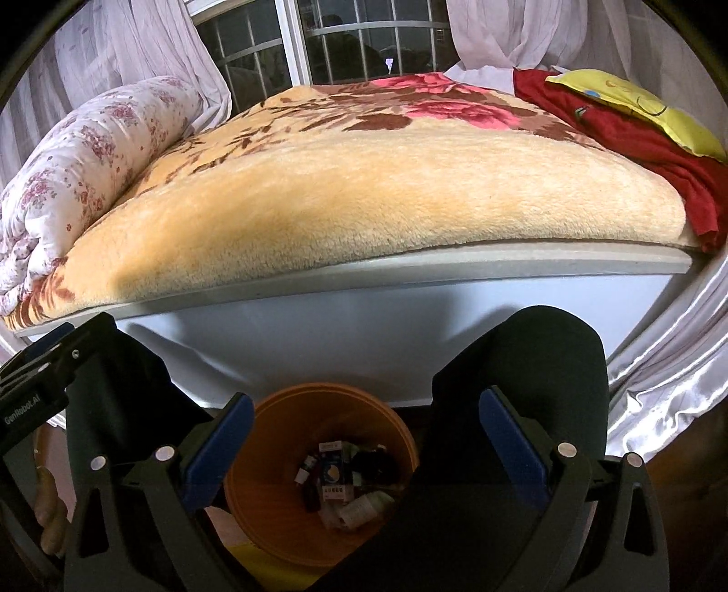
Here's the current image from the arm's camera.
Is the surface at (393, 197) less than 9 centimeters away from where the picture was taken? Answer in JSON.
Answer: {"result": false}
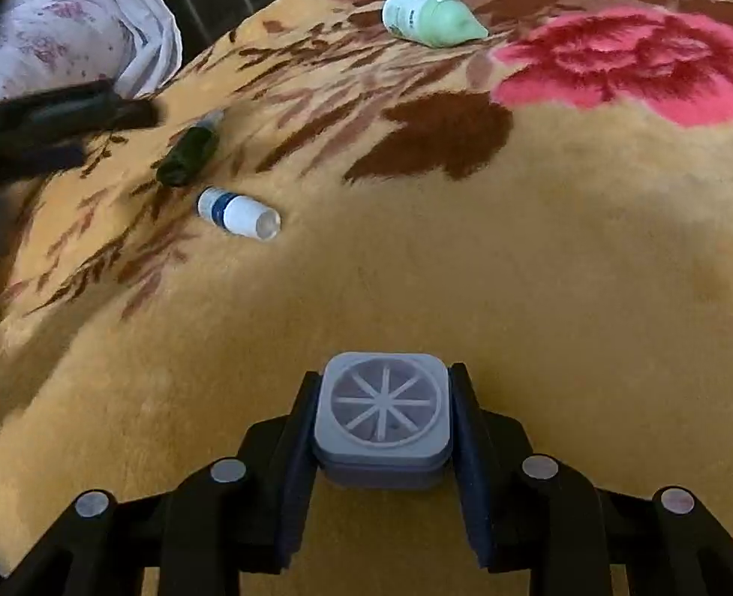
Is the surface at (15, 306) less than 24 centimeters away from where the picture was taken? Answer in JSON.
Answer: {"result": false}
